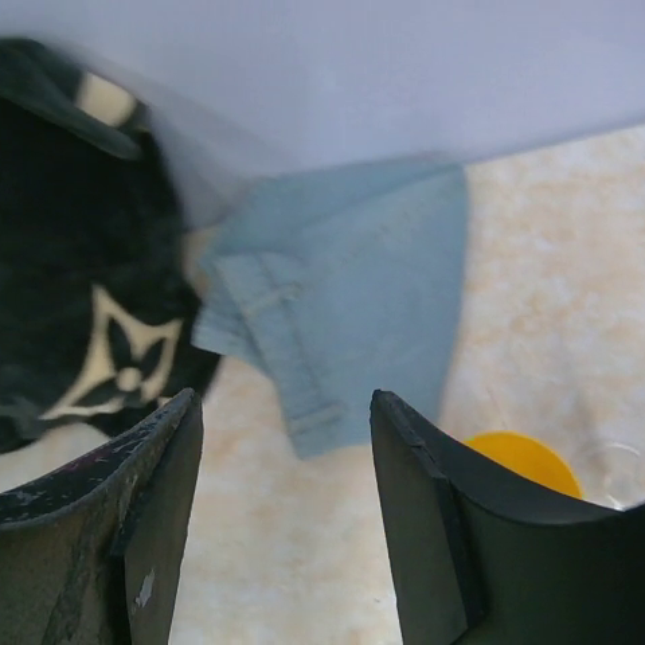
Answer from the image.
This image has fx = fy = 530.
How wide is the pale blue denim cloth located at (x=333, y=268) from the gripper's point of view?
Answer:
246 millimetres.
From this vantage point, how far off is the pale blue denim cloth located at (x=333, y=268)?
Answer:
510 millimetres.
